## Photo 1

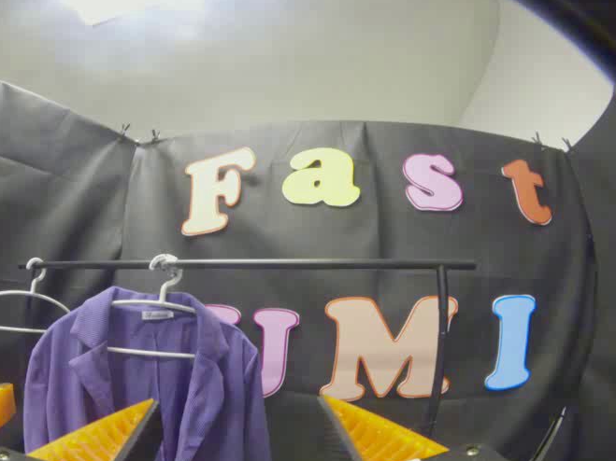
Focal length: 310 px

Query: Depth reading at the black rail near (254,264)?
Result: The camera is 19 inches from the black rail near (254,264).
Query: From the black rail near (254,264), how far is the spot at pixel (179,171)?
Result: They're about 30 inches apart.
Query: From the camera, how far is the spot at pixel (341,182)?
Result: It's about 37 inches away.
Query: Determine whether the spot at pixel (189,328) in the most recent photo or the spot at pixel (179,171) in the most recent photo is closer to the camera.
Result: The nearer one is the spot at pixel (189,328) in the most recent photo.
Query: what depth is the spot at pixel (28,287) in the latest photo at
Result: Approximately 20 inches.
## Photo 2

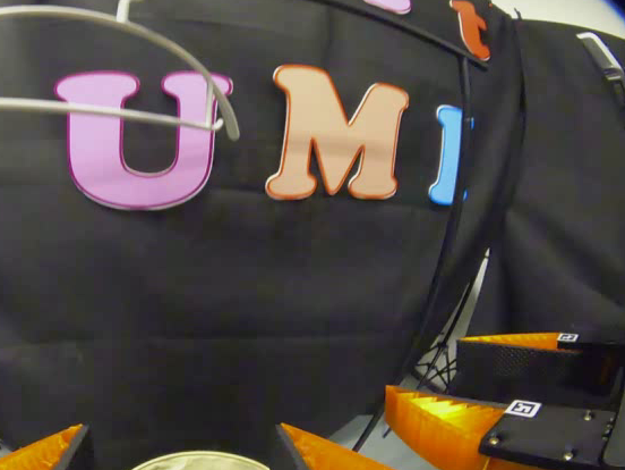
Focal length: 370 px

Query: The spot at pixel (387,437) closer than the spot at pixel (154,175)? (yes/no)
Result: No.
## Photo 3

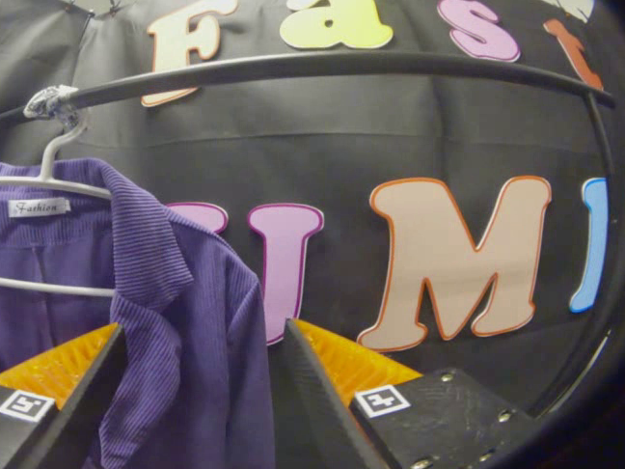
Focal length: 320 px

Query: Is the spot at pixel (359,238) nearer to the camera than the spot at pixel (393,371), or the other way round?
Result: That would be the spot at pixel (393,371).
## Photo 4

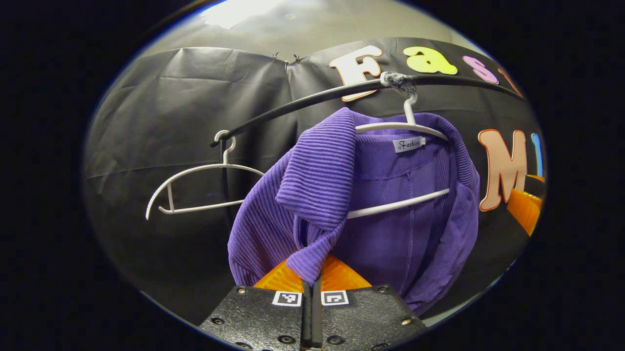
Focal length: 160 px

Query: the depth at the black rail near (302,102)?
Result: 8 inches.
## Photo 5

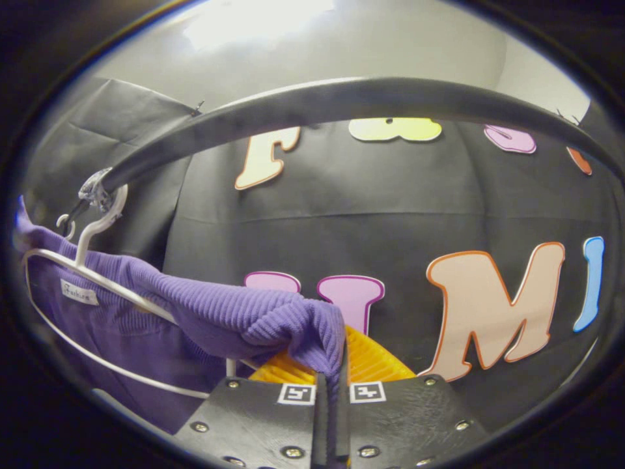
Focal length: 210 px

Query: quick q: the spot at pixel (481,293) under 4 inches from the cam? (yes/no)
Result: No.
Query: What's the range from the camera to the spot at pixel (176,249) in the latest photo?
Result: It's roughly 21 inches from the lens.
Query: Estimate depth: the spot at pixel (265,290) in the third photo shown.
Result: About 20 inches from the camera.
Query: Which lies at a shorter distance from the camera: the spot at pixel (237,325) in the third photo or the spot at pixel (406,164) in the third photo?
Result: the spot at pixel (237,325) in the third photo
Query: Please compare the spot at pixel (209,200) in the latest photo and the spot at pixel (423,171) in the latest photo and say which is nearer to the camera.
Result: Looks like the spot at pixel (423,171) in the latest photo.
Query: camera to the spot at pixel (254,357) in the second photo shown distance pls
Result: Approximately 30 inches.
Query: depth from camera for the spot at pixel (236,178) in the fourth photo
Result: It's roughly 18 inches from the lens.
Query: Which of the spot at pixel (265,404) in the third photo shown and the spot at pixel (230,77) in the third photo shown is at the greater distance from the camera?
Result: It's the spot at pixel (265,404) in the third photo shown.
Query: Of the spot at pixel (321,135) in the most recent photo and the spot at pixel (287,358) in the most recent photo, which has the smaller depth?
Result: The closer one is the spot at pixel (287,358) in the most recent photo.
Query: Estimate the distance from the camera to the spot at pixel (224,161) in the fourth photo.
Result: 12 inches or so.
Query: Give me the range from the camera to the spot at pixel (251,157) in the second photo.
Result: Roughly 25 inches from the viewpoint.
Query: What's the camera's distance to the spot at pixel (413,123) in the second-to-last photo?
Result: I'd say 5 inches.
